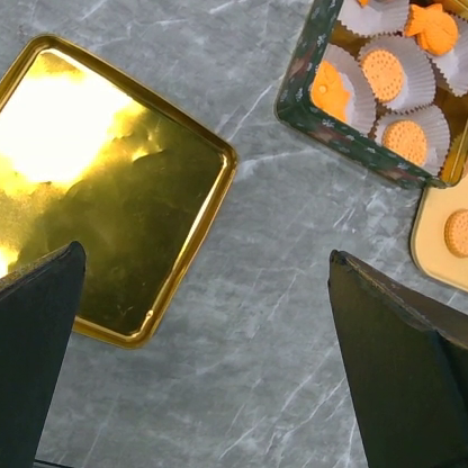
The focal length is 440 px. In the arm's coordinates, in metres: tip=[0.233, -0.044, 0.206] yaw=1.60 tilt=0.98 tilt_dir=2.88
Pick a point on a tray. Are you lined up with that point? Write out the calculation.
Tray: at (72, 152)
Where the gripper would land if lowered vertically: (114, 238)
Error right in the picture: about -0.031 m
Error up in the picture: about 0.062 m
Picture right, in the arm's axes = (cos(yaw), sin(yaw)) = (cos(1.60), sin(1.60)) = (-0.029, 1.000)
Picture up, in the arm's axes = (-sin(yaw), cos(yaw)) = (-1.000, -0.029)
Move = error right * picture right + error up * picture up = -0.031 * (-0.029, 1.000) + 0.062 * (-1.000, -0.029) = (-0.061, -0.033) m
Goal = tip + move = (0.233, -0.044) + (-0.061, -0.033) = (0.172, -0.077) m
Distance to move = sqrt((-0.061)^2 + (-0.033)^2) = 0.069 m
Lined up (within 0.02 m)? 0.069 >= 0.02, so no
